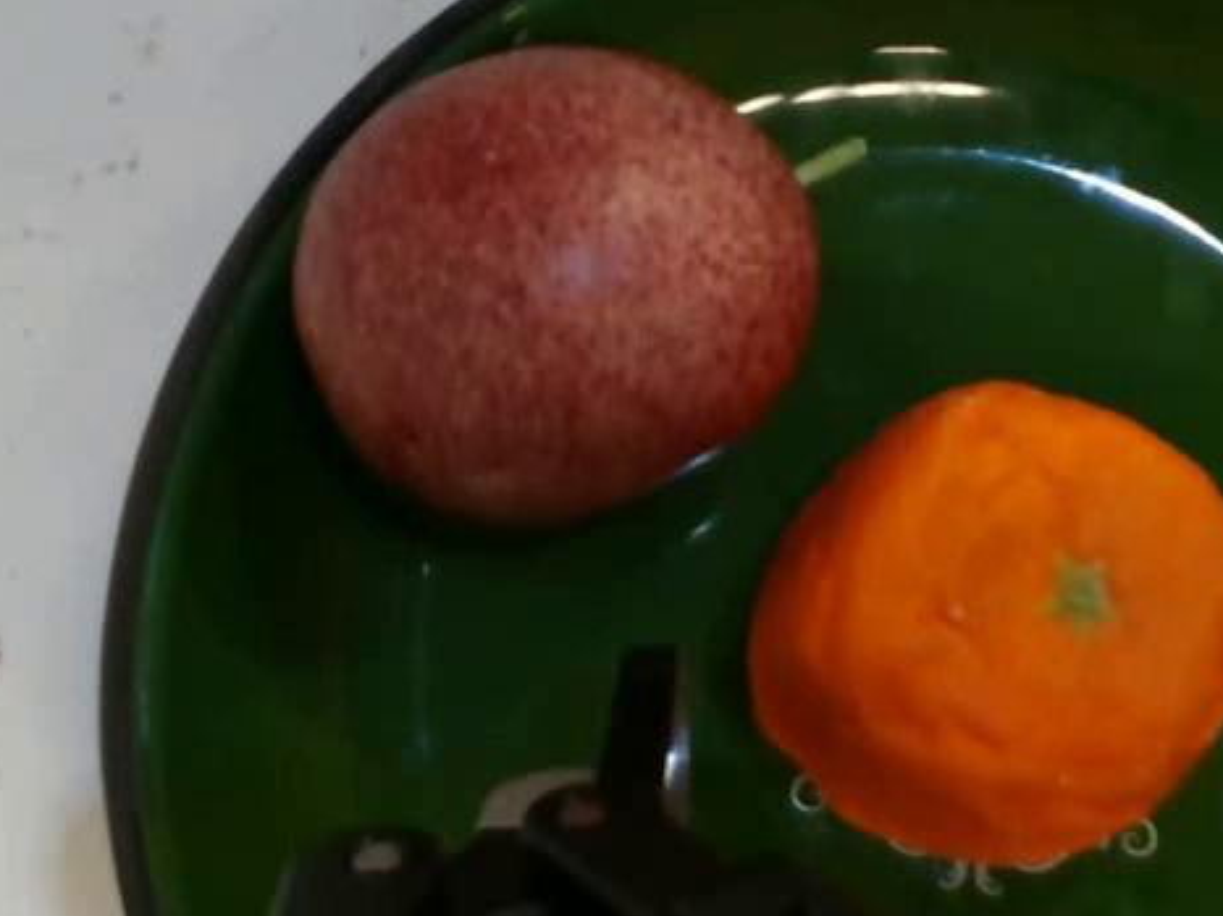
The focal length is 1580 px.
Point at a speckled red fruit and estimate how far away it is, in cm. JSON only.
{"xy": [560, 253], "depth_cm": 18.6}
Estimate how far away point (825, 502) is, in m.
0.212
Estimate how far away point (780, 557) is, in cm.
21.9
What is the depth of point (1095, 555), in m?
0.192
